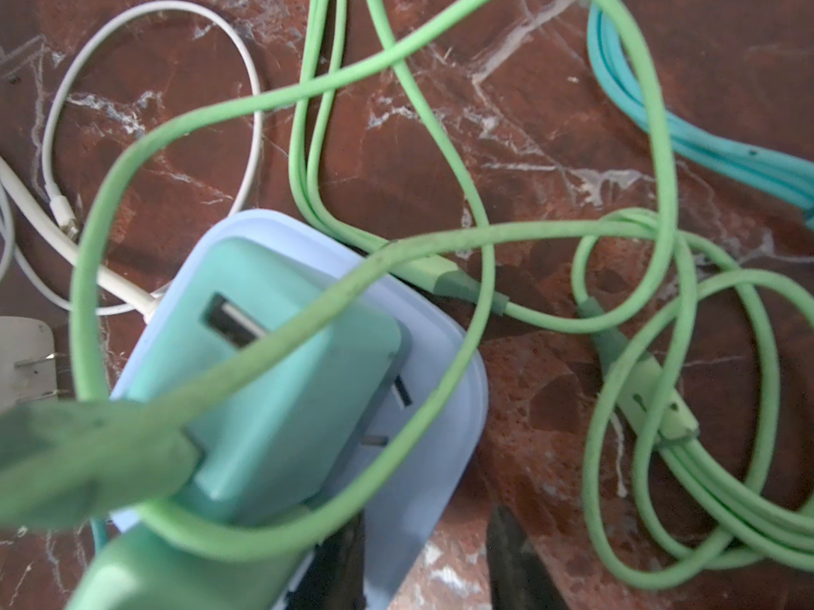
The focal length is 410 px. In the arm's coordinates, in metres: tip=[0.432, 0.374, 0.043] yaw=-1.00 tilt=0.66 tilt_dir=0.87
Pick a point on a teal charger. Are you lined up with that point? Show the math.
Teal charger: pixel (283, 431)
Going straight down, the gripper lands at: (419, 519)
Gap right in the picture ~ -0.009 m
Gap up in the picture ~ 0.026 m
Picture right, in the arm's axes = (cos(yaw), sin(yaw)) = (cos(-1.00), sin(-1.00)) = (0.540, -0.841)
Picture up, in the arm's axes = (-sin(yaw), cos(yaw)) = (0.841, 0.540)
Move = gap right * picture right + gap up * picture up = -0.009 * (0.540, -0.841) + 0.026 * (0.841, 0.540) = (0.017, 0.022) m
New position = tip + move = (0.432, 0.374) + (0.017, 0.022) = (0.449, 0.396) m
Distance to move = sqrt(0.017**2 + 0.022**2) = 0.028 m
Lined up (within 0.02 m)? 0.028 >= 0.02, so no
